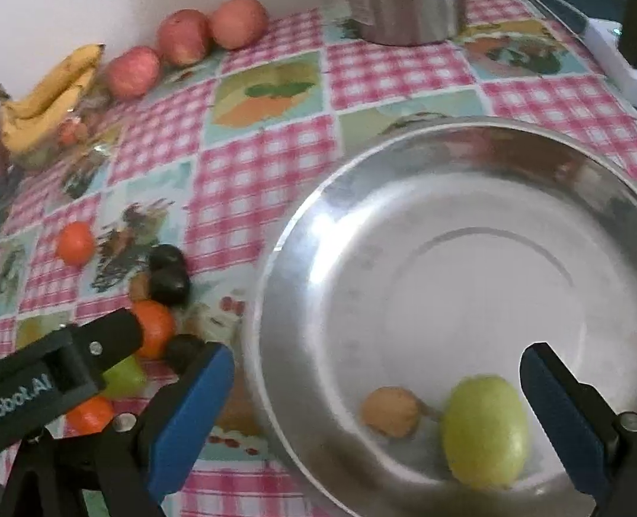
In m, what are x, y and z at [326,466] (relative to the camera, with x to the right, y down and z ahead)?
(0.001, 0.091, 0.140)

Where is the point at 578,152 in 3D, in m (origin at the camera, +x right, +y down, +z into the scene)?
(0.147, -0.061, 0.162)

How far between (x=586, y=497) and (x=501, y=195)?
0.175 meters

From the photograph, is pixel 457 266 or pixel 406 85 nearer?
pixel 457 266

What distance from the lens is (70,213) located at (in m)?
0.330

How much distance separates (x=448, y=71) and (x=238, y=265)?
0.755ft

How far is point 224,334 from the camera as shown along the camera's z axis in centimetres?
21.2

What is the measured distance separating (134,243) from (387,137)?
8.43 inches

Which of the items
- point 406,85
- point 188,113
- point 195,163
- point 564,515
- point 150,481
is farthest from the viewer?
point 188,113

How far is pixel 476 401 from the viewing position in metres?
0.125

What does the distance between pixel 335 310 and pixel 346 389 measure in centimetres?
4.4

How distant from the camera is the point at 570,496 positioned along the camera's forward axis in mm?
105

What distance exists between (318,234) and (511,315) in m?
0.114

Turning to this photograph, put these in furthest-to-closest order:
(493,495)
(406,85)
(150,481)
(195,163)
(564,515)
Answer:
(195,163) > (406,85) > (493,495) > (564,515) > (150,481)

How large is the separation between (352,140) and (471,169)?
92 mm

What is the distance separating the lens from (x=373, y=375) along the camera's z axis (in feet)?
0.573

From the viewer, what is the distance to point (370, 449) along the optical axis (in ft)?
0.510

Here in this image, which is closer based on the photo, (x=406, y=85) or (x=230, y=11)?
(x=406, y=85)

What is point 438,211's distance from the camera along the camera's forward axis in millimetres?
205

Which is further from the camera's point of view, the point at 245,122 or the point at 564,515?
the point at 245,122

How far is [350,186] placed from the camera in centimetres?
20.5

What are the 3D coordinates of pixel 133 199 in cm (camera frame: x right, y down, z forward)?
(-17.2, -5.2, 30.1)

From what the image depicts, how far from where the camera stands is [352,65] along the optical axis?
0.301 meters
